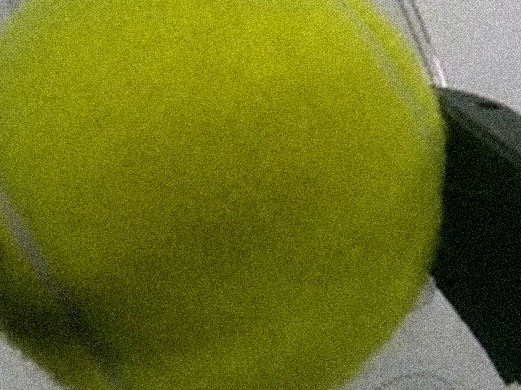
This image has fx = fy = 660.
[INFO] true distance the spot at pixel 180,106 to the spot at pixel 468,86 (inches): 7.1
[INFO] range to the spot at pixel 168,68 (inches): 2.3
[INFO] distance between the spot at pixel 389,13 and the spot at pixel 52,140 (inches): 6.6
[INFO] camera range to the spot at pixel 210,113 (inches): 2.3
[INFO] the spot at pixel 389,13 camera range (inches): 8.2
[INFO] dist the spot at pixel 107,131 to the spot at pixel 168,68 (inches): 0.3
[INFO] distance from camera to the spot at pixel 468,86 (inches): 8.8
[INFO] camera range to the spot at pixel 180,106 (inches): 2.3
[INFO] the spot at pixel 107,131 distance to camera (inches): 2.3
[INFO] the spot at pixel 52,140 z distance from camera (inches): 2.3
